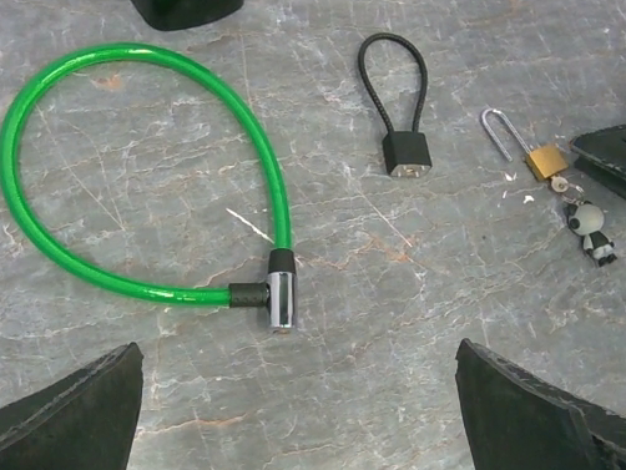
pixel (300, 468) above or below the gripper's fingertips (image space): below
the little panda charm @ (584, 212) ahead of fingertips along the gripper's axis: 9.9 in
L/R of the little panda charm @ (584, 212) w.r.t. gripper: right
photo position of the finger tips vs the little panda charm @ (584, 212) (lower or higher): lower
